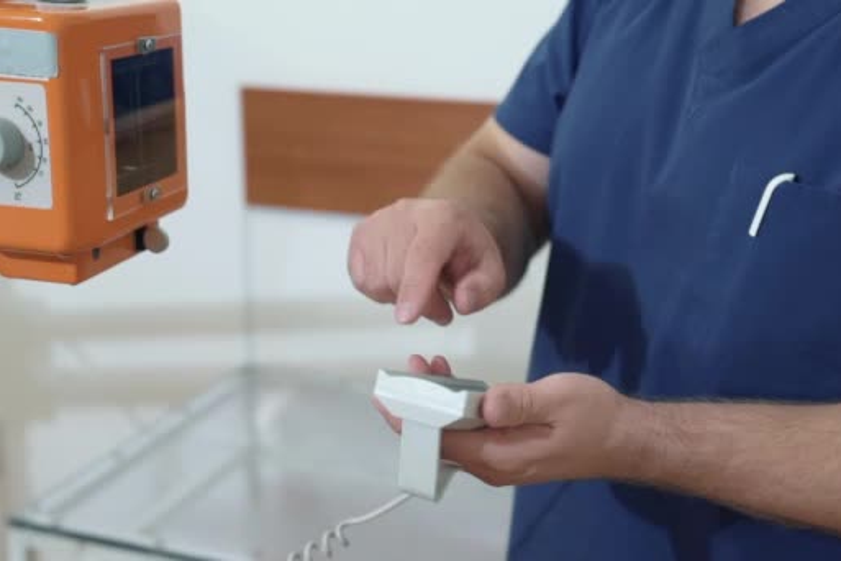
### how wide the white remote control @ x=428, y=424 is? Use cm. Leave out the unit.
7

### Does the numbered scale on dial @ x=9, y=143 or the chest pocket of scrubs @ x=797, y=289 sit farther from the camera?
chest pocket of scrubs

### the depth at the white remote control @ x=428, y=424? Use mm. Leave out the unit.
1031

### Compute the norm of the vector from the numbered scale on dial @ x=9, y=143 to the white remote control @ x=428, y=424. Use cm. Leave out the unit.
32

